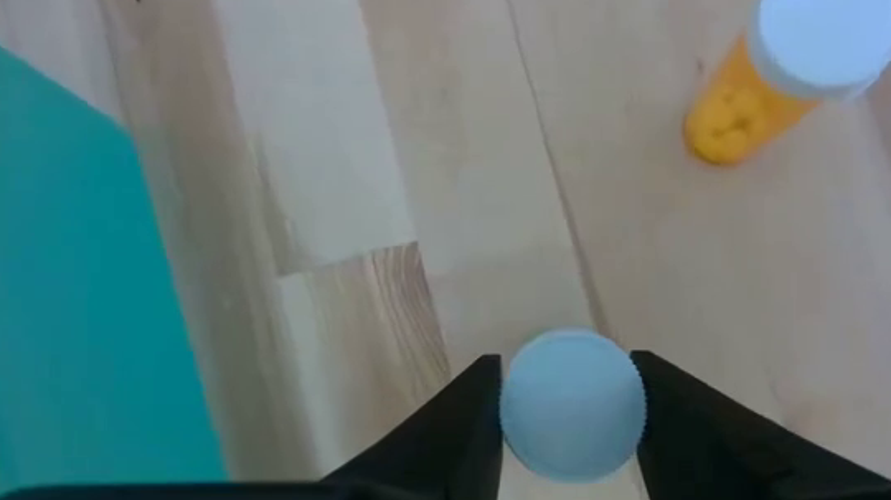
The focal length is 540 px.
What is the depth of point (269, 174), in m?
0.162
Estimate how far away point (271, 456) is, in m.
0.158
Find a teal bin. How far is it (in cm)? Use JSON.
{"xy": [65, 312], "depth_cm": 11.5}
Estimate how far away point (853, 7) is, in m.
0.095
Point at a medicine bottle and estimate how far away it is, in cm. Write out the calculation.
Pixel: (571, 405)
Edge pixels: (573, 329), (573, 481)
Apparent size = 481 - 329 = 152 px
Physical size ≈ 2.6 cm
Depth = focal length × physical size / apparent size = 540 × 2.6 / 152 = 9.2 cm
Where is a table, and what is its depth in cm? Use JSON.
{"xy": [476, 179], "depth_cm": 15.9}
